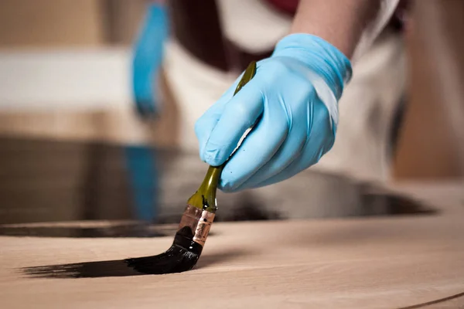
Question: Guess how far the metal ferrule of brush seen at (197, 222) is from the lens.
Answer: approx. 549 mm

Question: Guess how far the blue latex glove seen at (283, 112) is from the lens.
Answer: approx. 592 mm

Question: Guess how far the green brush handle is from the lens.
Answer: approx. 572 mm

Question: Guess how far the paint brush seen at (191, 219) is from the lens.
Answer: approx. 552 mm

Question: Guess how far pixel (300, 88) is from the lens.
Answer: approx. 604 mm

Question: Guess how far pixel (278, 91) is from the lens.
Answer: approx. 595 mm

